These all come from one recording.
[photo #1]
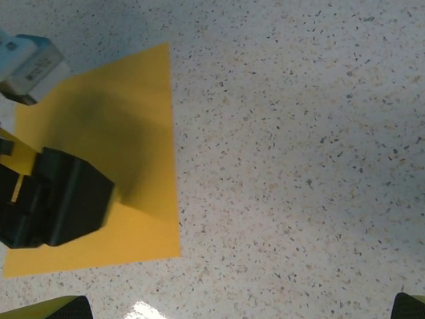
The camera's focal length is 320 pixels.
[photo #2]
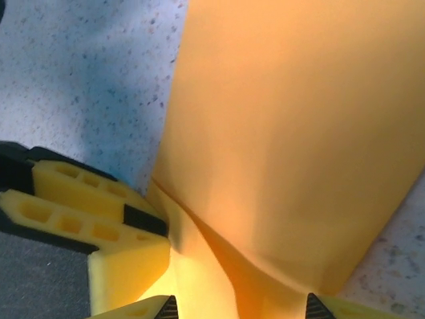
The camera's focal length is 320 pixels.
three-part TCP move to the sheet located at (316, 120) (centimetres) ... 2 right; 5 up; 3 forward
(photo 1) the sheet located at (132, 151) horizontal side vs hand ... left
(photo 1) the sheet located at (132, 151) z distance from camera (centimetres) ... 28
